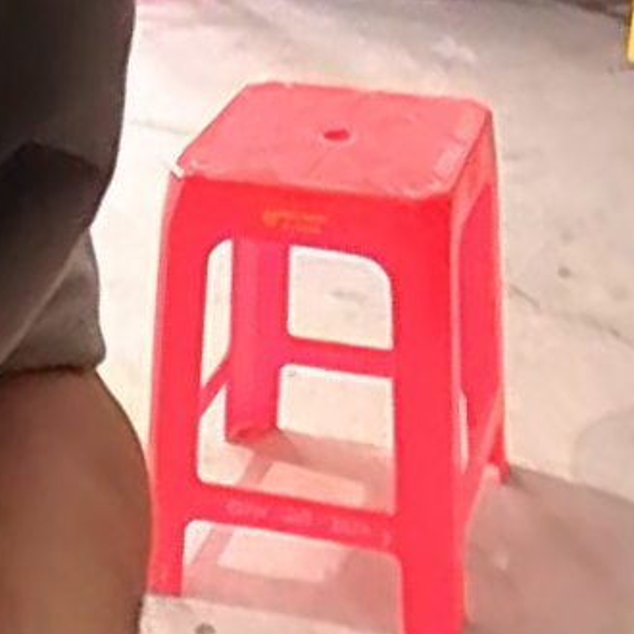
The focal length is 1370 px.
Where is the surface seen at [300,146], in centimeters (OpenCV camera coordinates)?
(-1.5, -15.7, 127.7)

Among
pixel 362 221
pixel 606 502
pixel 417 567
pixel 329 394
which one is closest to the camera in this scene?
pixel 362 221

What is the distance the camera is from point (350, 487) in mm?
1535

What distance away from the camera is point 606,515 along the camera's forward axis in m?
1.476

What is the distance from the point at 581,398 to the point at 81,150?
1.516 m

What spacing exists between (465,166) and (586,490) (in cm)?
44.2

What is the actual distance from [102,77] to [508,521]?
127.1 cm

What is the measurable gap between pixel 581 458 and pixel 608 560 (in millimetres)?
225

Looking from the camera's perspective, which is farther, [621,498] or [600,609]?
[621,498]

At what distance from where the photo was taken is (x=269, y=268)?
1525mm

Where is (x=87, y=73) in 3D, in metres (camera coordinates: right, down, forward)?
(-0.041, -0.043, 0.248)

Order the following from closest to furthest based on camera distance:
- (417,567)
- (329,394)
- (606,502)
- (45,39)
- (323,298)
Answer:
(45,39) → (417,567) → (606,502) → (329,394) → (323,298)

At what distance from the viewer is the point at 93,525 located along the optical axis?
0.988 ft

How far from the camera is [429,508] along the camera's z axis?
1264mm

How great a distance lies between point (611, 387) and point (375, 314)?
354 millimetres

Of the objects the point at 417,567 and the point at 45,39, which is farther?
the point at 417,567

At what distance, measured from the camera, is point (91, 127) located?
9.95 inches

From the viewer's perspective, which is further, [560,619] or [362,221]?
[560,619]

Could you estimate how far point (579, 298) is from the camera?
6.563 feet

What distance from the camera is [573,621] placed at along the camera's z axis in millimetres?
1343

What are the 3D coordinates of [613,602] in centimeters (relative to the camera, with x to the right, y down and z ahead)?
(29.4, 28.3, 134.8)

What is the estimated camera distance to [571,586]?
1375mm

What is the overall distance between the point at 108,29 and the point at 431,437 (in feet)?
3.362
